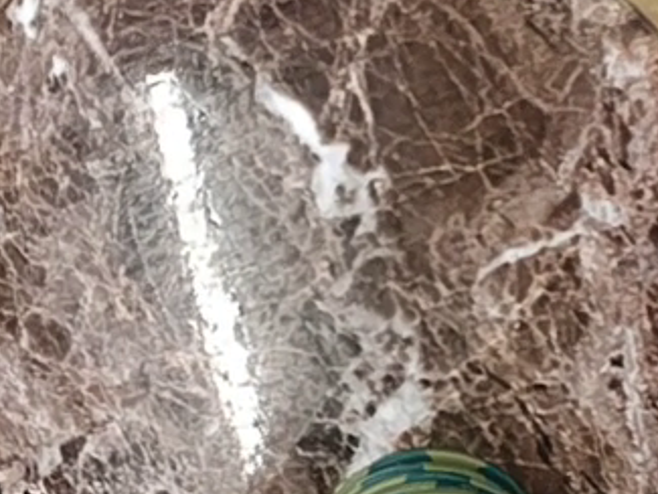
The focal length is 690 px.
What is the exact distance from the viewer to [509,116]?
0.113 m

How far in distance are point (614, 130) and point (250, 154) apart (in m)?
0.063

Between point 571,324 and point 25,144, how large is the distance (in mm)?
107

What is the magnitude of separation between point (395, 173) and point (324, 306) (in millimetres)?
25

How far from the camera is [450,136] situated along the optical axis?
0.114 metres

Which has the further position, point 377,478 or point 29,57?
point 29,57

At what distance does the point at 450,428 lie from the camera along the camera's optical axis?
0.113 metres

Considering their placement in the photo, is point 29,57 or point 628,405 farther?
point 29,57

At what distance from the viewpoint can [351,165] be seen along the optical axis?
0.117 metres

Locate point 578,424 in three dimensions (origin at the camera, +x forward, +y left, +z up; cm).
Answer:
(10.9, -4.2, -3.0)

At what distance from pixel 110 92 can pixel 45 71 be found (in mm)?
16

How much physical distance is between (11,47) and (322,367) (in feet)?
0.295

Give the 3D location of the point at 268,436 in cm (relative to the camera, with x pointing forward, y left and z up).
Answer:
(11.8, 1.1, -3.3)

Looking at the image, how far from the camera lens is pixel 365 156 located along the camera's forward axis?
117mm

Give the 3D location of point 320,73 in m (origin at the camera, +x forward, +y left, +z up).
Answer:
(0.118, 0.002, 0.030)

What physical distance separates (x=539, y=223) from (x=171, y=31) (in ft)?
0.245

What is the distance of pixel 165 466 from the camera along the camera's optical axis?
0.121m

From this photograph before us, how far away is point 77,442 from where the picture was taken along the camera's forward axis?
12.4 centimetres

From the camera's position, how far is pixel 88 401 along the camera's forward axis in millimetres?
124

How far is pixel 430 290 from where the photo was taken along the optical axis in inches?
4.50
